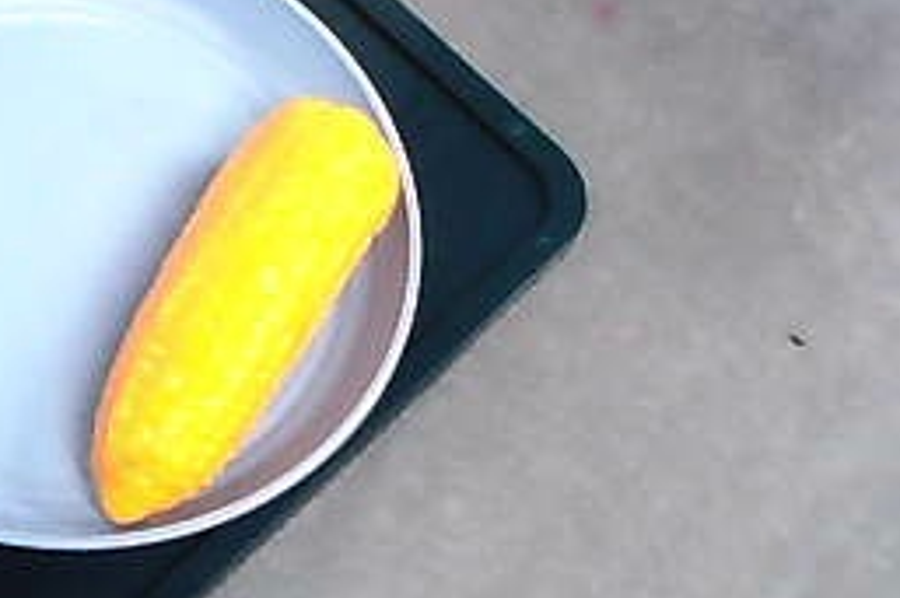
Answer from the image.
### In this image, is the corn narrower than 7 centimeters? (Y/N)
Y

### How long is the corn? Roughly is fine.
14 centimeters

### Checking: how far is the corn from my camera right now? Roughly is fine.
45 centimeters

